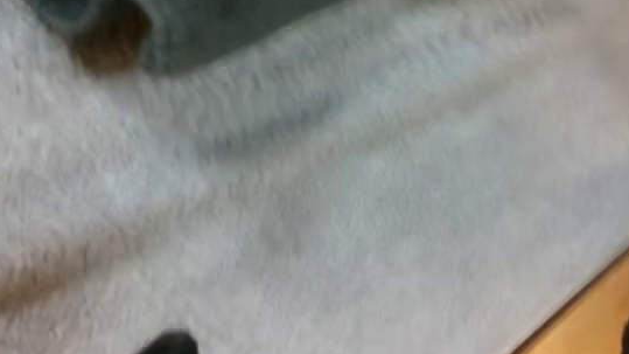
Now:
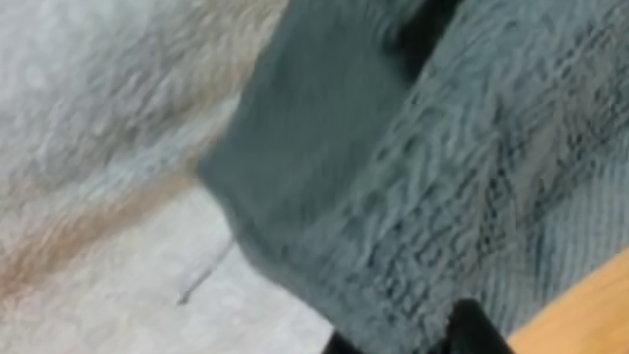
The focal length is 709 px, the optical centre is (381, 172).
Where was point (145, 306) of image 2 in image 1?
out of view
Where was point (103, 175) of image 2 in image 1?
out of view
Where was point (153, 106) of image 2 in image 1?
[1, 167]
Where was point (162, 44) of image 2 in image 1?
[31, 82]
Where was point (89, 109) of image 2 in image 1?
out of view
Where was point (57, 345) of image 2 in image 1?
out of view
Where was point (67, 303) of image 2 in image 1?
out of view
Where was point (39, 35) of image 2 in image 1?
out of view
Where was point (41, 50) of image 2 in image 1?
out of view
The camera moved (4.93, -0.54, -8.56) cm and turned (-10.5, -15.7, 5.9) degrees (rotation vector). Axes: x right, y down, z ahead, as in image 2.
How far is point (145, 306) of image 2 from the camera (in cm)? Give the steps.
In image 1: out of view, so can't triangulate
Estimated depth ≈ 33.2 cm
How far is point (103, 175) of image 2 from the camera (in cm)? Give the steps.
In image 1: out of view, so can't triangulate
Estimated depth ≈ 32.2 cm
